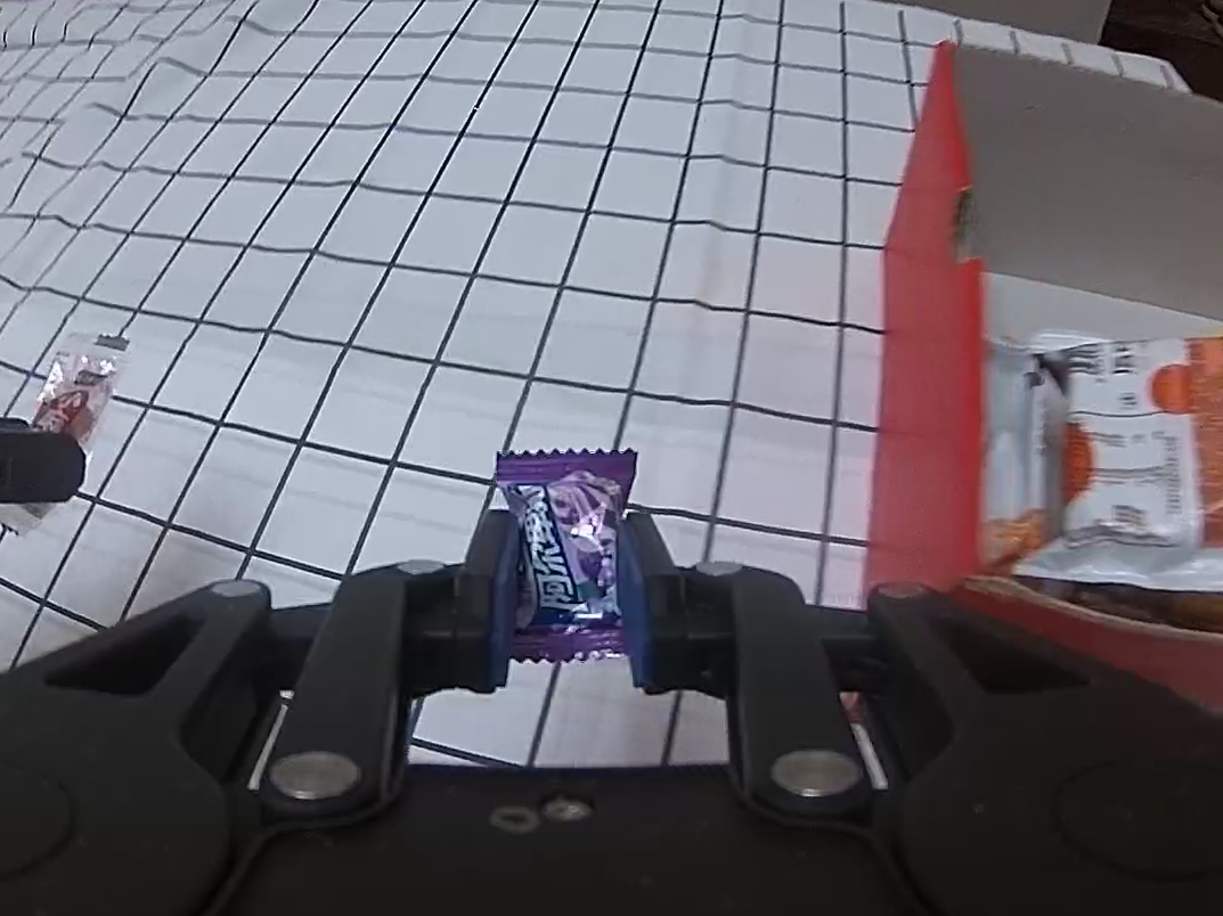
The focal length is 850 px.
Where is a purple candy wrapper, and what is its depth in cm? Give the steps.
Pixel: (564, 500)
Endpoints: (565, 452), (569, 659)
Apparent span = √((569 - 565)² + (659 - 452)²) = 207 px
Actual span ≈ 3.4 cm
Depth = focal length × actual span / apparent span = 850 × 3.4 / 207 = 14.0 cm
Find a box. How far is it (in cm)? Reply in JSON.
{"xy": [1065, 196], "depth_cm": 29.5}
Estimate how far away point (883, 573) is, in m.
0.226
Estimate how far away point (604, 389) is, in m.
0.314
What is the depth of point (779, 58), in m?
0.452
